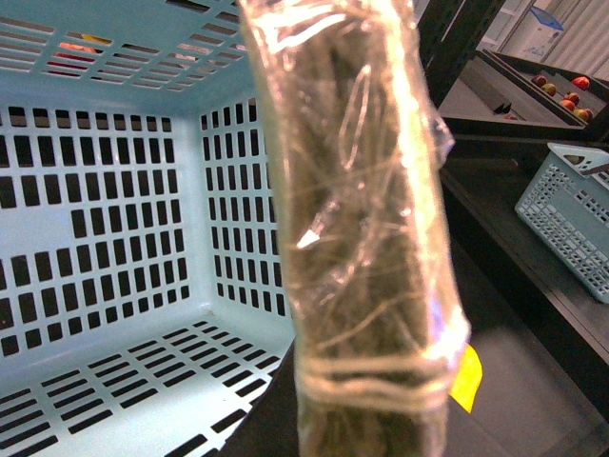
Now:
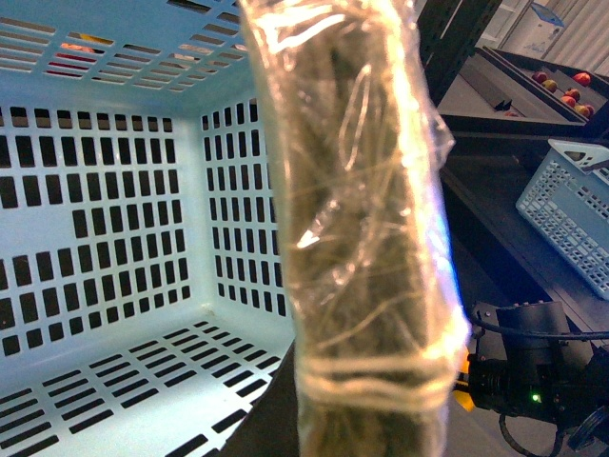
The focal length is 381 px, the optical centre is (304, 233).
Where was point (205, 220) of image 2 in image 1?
[204, 220]
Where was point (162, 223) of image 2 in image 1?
[161, 223]
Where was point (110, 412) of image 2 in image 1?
[109, 412]
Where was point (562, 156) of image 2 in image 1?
[562, 160]
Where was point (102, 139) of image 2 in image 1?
[100, 139]
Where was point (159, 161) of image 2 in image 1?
[158, 161]
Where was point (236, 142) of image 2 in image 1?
[235, 142]
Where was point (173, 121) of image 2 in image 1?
[172, 121]
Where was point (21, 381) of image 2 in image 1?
[20, 381]
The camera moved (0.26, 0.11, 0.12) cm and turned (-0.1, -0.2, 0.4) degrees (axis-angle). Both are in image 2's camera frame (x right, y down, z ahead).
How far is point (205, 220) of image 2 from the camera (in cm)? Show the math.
Same point in image 1: (204, 220)
Lens distortion: small
Without the rotation = (204, 220) rotated by (0.1, 0.2, -0.4) degrees = (205, 220)
Disparity in x = 205 - 205 = 0 px, too small to triangulate
Depth ≈ 36.4 cm
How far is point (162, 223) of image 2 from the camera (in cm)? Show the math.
Same point in image 1: (161, 223)
Lens distortion: small
Without the rotation = (161, 223) rotated by (0.1, 0.2, -0.4) degrees = (162, 223)
Disparity in x = 162 - 162 = 0 px, too small to triangulate
Depth ≈ 34.7 cm
